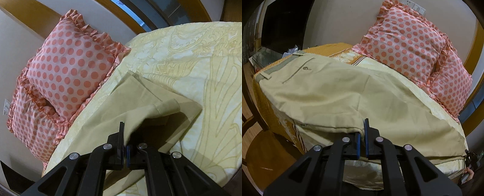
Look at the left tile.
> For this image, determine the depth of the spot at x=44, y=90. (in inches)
It's roughly 15.9 inches from the lens.
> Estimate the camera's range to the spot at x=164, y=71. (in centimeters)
Somewhere near 14.9 centimeters.
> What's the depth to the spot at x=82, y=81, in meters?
Somewhere near 0.385 meters.
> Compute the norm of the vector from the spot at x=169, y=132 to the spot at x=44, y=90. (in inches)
roughly 19.8 inches
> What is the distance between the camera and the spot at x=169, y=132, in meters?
Around 0.091 meters.
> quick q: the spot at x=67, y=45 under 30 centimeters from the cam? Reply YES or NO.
NO
